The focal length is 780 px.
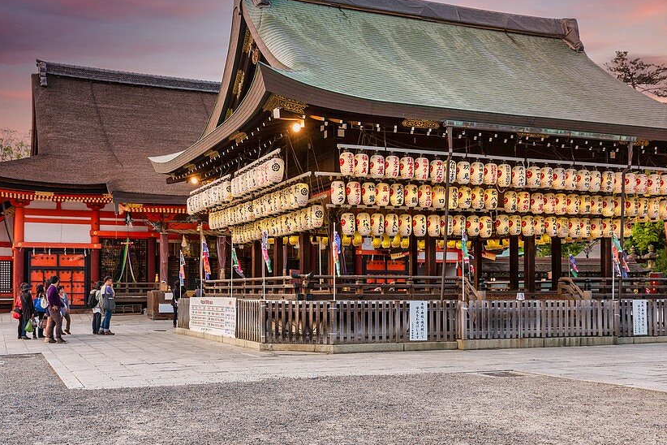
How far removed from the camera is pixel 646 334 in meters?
18.0

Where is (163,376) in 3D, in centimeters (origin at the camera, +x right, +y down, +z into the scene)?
(-250, 226, 1154)

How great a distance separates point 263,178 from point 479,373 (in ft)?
26.8

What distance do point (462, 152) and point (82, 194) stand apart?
18163 mm

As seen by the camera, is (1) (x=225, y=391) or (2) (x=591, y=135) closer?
(1) (x=225, y=391)

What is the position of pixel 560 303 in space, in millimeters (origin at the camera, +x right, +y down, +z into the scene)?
(4965, 1766, 16952)

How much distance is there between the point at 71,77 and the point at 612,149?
99.0 ft

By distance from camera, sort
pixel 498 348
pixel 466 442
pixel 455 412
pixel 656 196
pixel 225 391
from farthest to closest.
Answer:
pixel 656 196 → pixel 498 348 → pixel 225 391 → pixel 455 412 → pixel 466 442

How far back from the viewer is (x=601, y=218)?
19.6m

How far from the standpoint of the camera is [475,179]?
1731 cm

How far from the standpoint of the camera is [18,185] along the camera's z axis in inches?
1186

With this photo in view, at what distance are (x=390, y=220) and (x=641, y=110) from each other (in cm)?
838

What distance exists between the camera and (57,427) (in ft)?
24.9

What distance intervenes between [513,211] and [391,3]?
25.8 feet

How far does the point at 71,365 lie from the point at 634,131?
13.2m

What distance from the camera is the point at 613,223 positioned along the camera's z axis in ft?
65.0

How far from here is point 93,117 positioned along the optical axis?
126 feet

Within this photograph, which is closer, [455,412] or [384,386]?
[455,412]

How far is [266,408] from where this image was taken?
8514mm

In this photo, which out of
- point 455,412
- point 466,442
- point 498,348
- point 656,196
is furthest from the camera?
point 656,196

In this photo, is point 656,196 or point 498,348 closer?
point 498,348

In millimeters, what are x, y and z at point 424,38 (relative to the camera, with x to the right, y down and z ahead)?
(2580, -5195, 21849)

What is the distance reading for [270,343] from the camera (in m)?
15.7
